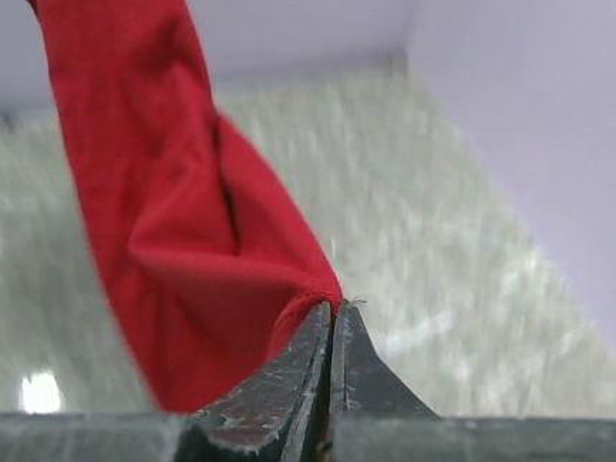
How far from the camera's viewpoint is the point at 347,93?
2.936ft

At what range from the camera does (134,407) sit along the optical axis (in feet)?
1.88

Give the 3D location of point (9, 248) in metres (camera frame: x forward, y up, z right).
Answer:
(0.676, -0.020, -0.345)

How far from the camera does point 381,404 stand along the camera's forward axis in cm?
8.1

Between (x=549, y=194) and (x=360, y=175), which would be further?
(x=360, y=175)

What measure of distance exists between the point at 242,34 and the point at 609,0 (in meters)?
0.52

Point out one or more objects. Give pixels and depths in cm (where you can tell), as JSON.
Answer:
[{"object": "shirt", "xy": [160, 236]}, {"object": "marbled desk", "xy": [443, 208], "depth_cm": 76.5}]

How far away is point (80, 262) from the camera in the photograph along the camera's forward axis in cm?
67.1

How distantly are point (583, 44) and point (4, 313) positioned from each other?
710 mm

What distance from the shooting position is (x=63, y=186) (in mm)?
736

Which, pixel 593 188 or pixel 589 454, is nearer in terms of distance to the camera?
pixel 589 454

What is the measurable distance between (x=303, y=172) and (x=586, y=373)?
0.44 meters

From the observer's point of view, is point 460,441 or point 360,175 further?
point 360,175

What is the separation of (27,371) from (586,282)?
2.147ft

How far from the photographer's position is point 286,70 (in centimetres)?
95.6

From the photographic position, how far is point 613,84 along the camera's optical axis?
591 mm

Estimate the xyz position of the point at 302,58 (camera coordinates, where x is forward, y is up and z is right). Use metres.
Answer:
(0.952, 0.288, -0.008)

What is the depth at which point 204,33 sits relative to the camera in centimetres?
85.4
